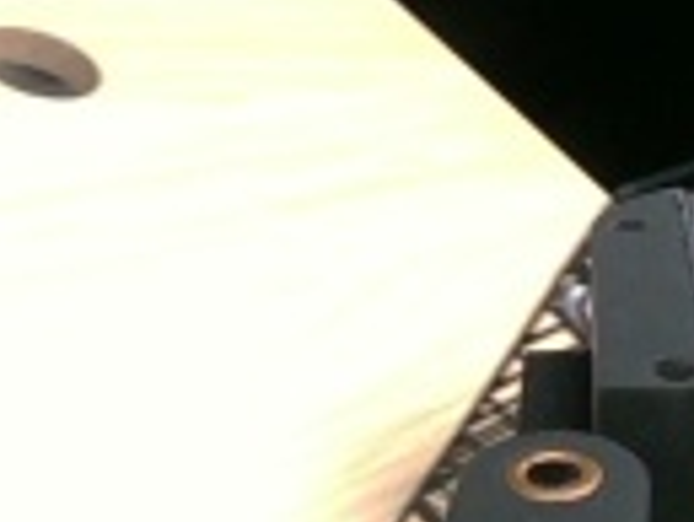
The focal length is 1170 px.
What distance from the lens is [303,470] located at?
387 millimetres

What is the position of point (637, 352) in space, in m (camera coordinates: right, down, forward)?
(0.021, 0.007, 0.081)

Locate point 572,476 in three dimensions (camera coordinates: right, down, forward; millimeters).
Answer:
(14, 13, 71)

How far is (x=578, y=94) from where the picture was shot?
5.176ft

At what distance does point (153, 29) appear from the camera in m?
0.560

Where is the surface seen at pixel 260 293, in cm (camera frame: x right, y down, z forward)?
(-2.9, 1.1, 44.4)

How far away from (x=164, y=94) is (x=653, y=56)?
108.2cm

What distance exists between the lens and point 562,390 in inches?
3.51

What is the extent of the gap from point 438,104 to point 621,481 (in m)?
0.553

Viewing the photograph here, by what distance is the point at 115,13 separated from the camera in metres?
0.559

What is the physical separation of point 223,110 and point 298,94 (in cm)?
4.9

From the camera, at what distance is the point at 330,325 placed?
0.447 metres

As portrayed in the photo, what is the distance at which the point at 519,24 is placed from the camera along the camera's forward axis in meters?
1.631

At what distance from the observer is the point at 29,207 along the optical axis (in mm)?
437

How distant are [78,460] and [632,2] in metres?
1.274

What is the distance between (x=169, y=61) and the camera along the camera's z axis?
54.4 cm

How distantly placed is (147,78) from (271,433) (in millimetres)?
198
